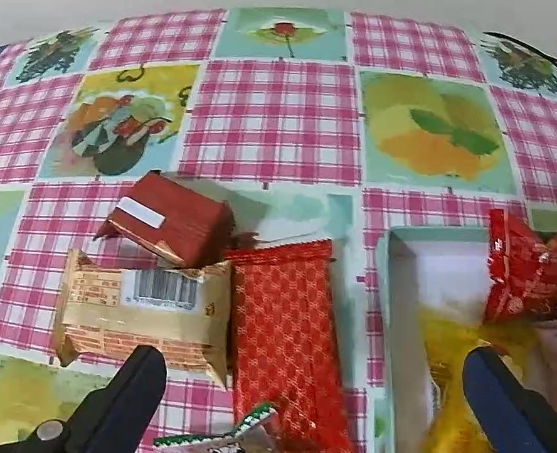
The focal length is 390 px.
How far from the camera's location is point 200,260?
0.669 ft

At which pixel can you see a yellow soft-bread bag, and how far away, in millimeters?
[458, 433], 127 millimeters

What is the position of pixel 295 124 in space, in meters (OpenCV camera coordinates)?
(0.011, -0.072, 0.267)

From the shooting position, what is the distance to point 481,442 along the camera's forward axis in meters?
0.12

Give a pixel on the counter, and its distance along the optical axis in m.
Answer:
(276, 113), 0.273 m

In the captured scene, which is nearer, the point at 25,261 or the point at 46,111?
the point at 25,261

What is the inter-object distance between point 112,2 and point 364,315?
399mm

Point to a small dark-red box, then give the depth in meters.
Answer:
(169, 224), 0.209 meters

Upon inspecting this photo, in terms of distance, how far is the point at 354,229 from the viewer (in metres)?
0.23

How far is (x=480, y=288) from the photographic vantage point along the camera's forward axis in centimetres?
20.6

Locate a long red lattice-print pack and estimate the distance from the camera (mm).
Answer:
(288, 339), 189 mm

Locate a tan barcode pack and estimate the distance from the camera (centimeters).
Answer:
(143,314), 17.4 centimeters

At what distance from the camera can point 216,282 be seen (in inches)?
7.51

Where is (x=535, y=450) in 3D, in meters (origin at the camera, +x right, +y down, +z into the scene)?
(0.055, 0.049, 0.060)

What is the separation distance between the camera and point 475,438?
12.1 cm

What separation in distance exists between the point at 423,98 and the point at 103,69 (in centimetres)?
28.4

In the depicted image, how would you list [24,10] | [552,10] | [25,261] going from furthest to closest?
[24,10], [552,10], [25,261]

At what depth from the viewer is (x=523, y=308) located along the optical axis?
6.80 inches

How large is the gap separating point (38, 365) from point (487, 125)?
1.184 ft

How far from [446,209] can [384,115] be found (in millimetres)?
86

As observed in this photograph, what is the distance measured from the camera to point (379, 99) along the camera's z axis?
27.9 centimetres
